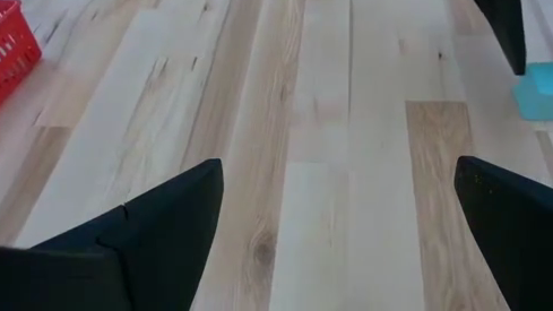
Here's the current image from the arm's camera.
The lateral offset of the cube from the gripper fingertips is 156 millimetres to the right.
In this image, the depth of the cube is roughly 248 millimetres.
